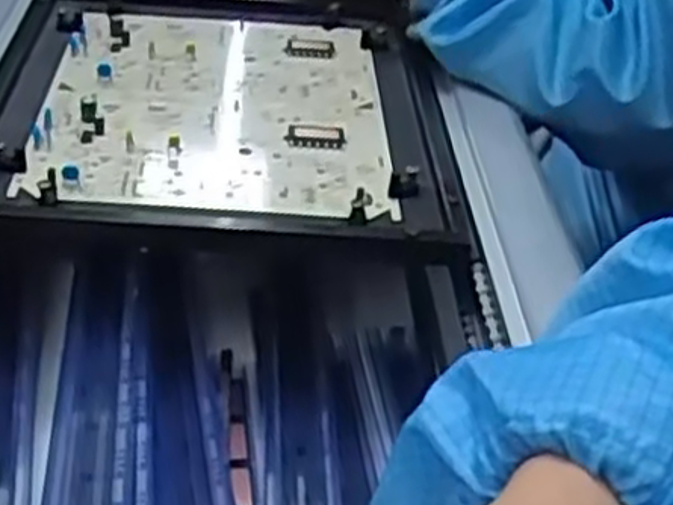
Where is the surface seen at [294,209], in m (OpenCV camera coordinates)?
(-0.024, -0.023, 0.574)

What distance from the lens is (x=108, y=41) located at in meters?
0.74

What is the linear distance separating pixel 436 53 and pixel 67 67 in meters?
0.24

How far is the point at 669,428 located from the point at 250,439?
0.983 ft

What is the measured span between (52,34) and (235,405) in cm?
32.4

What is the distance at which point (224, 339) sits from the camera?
58.5 cm

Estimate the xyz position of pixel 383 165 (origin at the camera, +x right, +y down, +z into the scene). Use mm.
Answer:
(25, -50, 620)

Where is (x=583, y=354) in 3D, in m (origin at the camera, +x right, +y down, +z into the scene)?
(0.069, 0.029, 0.309)

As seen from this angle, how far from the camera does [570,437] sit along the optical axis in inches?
11.24

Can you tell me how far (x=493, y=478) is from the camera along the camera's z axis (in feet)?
1.02

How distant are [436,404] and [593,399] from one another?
6.3 cm

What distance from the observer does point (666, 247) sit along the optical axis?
1.280ft

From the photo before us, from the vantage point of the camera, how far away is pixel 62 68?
703 mm

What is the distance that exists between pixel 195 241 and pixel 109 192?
73mm

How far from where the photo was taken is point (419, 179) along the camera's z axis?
1.948 feet

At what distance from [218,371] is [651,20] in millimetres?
329

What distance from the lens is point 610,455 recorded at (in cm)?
28.2

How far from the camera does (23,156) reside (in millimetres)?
583
